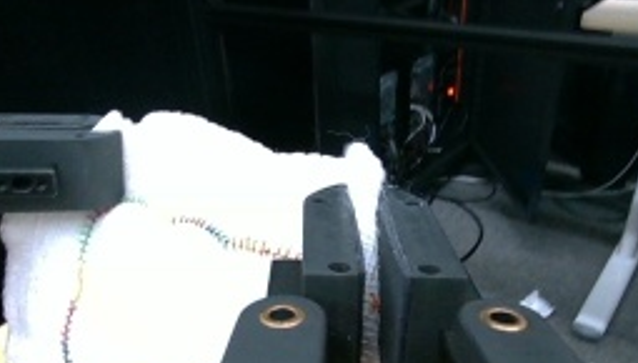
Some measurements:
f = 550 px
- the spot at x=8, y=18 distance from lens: 1.10 metres
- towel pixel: x=163, y=279
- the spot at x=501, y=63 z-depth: 1.67 metres
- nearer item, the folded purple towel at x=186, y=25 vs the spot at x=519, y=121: no folded purple towel visible
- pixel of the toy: not found
